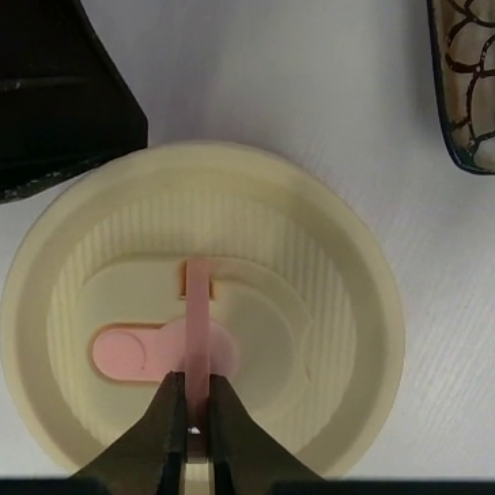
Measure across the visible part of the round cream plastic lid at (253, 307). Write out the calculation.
True size ≈ 11.2 cm
Edges: (3, 301), (400, 312)
Apparent size = √((400 - 3)² + (312 - 301)²) = 397 px
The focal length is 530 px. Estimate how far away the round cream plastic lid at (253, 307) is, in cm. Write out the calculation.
Distance = focal length × true size / apparent size = 530 × 11.2 / 397 = 15.0 cm
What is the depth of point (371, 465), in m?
0.23
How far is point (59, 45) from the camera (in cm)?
12.8
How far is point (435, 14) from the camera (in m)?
0.15
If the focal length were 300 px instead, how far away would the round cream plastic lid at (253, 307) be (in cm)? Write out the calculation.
Distance = focal length × true size / apparent size = 300 × 11.2 / 397 = 8.5 cm
